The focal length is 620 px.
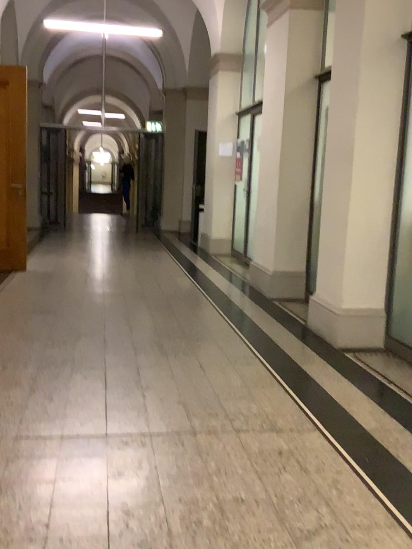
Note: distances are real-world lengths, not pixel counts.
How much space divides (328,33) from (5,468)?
151 inches

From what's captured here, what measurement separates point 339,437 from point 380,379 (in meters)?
1.00

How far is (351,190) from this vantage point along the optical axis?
4459mm

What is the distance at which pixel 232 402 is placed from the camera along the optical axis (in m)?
3.28

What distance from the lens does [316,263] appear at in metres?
4.95

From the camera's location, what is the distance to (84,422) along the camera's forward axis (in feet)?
9.48

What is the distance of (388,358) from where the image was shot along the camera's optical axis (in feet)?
13.7

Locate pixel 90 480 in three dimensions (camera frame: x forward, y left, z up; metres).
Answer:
(2.36, 0.44, -0.78)

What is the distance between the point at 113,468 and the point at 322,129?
3.30m

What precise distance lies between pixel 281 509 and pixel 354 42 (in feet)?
11.0

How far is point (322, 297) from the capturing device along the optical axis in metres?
4.79

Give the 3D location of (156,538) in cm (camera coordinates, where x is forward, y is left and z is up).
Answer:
(202, 16, -85)

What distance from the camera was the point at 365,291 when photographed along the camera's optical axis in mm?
4517

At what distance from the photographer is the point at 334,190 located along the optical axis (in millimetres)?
4662

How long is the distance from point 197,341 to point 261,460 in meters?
1.82

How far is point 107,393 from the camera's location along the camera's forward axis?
3.28 metres

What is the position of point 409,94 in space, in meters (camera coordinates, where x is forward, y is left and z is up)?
(4.18, -1.38, 1.22)
